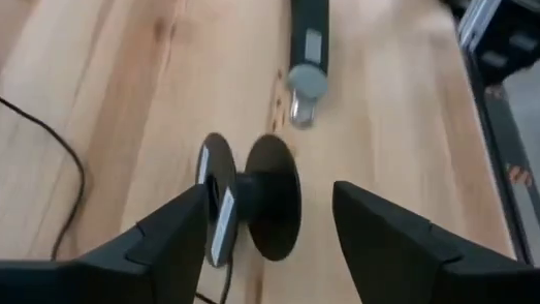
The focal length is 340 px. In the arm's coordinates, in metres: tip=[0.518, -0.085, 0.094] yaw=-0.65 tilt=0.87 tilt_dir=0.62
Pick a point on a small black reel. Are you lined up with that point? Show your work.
Small black reel: at (252, 199)
Where the gripper would land if lowered straight down: (222, 230)
Gap right in the image ≈ 0.017 m
Gap up in the image ≈ 0.018 m
Image right, in the arm's axes = (cos(yaw), sin(yaw)) = (cos(-0.65), sin(-0.65)) = (0.796, -0.605)
Image up, in the arm's axes = (-sin(yaw), cos(yaw)) = (0.605, 0.796)
Move = gap right * image right + gap up * image up = 0.017 * (0.796, -0.605) + 0.018 * (0.605, 0.796) = (0.024, 0.004) m
New position = tip + move = (0.518, -0.085) + (0.024, 0.004) = (0.542, -0.081) m
Length of the move = sqrt(0.024^2 + 0.004^2) = 0.024 m
Lined up (within 0.02 m)? 0.024 >= 0.02, so no
